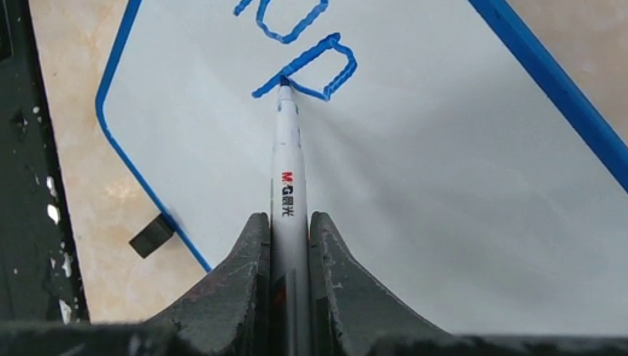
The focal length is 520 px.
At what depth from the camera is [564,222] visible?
5.47 inches

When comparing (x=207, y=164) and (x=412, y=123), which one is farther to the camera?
(x=207, y=164)

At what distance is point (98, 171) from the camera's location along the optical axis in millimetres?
312

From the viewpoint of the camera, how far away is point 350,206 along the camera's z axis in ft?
0.622

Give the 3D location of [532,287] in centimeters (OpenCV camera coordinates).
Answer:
(6.5, 3.3, 15.7)

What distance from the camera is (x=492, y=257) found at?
0.526ft

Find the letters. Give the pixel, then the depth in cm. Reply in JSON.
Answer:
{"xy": [287, 17], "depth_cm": 16.9}

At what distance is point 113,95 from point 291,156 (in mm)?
153

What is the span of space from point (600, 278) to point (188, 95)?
0.166 m

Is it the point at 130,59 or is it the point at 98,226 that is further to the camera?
the point at 98,226

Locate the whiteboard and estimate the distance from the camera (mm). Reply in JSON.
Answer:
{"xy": [451, 186], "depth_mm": 156}

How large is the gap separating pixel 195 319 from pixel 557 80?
0.098 metres

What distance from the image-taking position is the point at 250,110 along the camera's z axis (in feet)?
0.662

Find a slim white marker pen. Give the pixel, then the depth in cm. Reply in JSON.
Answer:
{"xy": [287, 150], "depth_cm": 15.1}

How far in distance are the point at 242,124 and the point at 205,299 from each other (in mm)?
131

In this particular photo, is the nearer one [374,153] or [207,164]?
[374,153]

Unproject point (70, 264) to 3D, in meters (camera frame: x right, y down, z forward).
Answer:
(-0.147, 0.052, 0.314)

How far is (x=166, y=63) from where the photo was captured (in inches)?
8.76

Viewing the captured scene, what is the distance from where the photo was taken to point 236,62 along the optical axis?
194mm

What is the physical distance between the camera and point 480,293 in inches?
6.71
